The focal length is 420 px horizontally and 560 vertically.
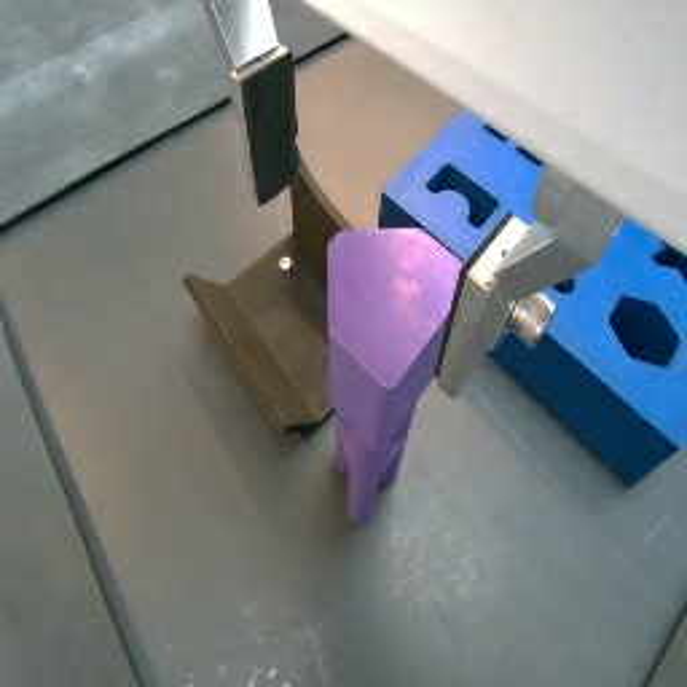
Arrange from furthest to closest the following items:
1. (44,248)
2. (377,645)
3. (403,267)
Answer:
(44,248)
(377,645)
(403,267)

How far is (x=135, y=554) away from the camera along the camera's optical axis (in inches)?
10.10

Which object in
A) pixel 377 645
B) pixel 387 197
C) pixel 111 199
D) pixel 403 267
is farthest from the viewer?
pixel 111 199

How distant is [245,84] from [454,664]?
24.1 centimetres

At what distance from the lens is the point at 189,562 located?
0.255 meters

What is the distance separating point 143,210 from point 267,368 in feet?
0.625

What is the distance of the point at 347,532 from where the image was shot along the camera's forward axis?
0.263m

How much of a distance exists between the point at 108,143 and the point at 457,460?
0.381m

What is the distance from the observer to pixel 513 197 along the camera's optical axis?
0.319 metres

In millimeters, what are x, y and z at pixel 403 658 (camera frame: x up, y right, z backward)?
(-133, 38, -234)

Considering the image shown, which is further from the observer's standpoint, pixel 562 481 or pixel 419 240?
pixel 562 481

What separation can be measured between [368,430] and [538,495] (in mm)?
169

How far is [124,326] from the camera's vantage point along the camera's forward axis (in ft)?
1.074

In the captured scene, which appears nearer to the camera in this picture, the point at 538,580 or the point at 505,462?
the point at 538,580

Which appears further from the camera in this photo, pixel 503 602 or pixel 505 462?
pixel 505 462

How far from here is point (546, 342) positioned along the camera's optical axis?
0.271m

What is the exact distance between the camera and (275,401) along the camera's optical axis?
264 millimetres

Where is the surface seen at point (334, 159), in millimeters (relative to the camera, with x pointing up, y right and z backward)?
(136, -2, -411)

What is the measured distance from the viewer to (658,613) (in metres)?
0.244

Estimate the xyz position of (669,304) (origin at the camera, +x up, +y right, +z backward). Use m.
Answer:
(0.019, 0.223, -0.277)

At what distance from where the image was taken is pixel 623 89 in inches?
2.38

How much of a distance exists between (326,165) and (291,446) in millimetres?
221

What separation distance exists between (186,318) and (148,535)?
12.7 centimetres
